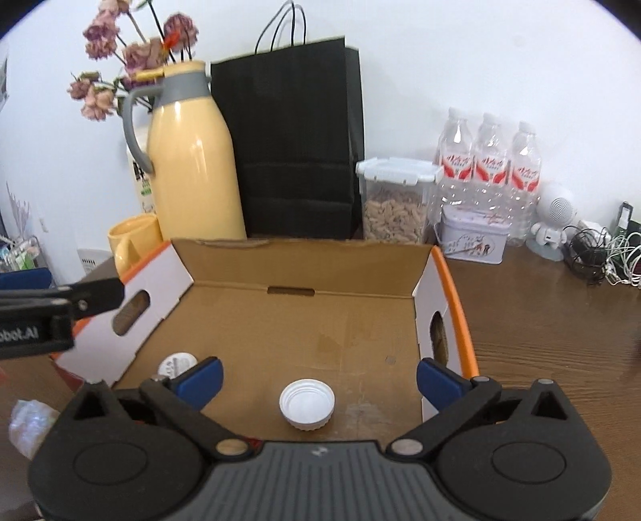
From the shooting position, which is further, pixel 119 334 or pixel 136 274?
pixel 136 274

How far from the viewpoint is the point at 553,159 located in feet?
1.242

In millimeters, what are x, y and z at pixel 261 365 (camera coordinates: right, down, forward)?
(-56, 71, 268)

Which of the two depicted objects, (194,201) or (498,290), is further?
(194,201)

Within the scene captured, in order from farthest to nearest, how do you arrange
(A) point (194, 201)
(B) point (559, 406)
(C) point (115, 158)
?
(C) point (115, 158) → (A) point (194, 201) → (B) point (559, 406)

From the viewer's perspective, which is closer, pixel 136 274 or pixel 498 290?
pixel 136 274

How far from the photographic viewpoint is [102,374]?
0.732 feet

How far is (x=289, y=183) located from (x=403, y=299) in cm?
26.6

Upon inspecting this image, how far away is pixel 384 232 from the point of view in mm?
440

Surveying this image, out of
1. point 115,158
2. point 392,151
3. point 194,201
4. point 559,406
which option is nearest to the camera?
point 559,406

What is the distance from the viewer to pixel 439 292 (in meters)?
0.253

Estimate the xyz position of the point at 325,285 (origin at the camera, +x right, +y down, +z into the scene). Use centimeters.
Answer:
(0.6, -0.4, 35.1)

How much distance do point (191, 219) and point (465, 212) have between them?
0.411 m

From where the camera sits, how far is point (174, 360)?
255 mm

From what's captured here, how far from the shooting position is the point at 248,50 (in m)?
0.432

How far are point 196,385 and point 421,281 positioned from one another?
26.7 centimetres

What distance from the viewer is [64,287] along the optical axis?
10.4 cm

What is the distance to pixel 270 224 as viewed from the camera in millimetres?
511

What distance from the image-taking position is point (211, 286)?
37.6 cm

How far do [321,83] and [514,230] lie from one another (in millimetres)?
395

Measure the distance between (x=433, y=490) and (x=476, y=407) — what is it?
36mm

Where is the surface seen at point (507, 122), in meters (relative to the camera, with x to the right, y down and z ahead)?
(0.320, -0.288, 0.378)

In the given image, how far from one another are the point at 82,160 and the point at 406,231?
1066 mm
